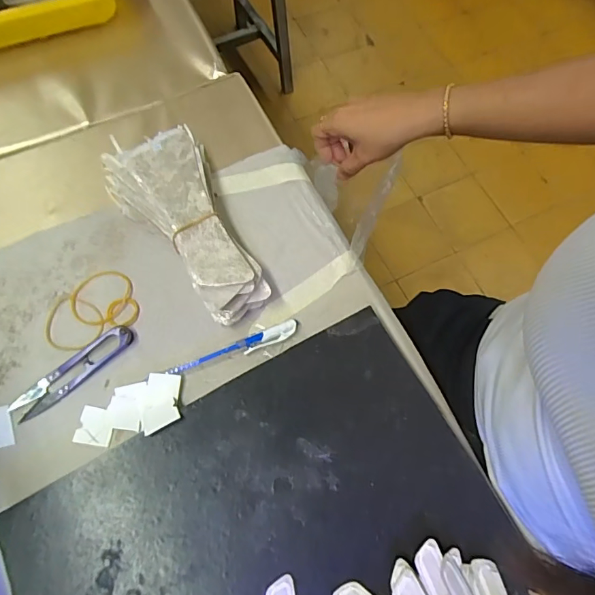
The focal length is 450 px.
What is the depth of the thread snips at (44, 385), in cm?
35.0
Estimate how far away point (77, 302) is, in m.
0.371
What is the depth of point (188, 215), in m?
0.360
